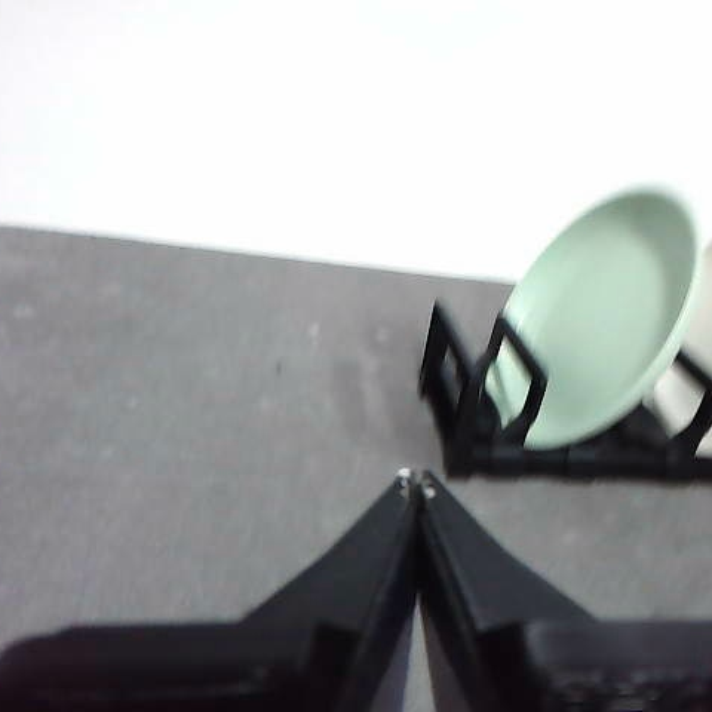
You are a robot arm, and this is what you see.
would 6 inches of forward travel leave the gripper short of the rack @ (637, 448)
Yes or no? yes
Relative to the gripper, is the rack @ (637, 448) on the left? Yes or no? no
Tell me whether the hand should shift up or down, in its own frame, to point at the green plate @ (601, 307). down
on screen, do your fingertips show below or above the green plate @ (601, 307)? below
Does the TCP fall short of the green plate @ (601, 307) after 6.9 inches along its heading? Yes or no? yes
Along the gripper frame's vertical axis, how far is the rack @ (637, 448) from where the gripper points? down: 6.3 inches
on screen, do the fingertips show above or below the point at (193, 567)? above
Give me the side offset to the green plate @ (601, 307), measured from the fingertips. right: 5.4 inches
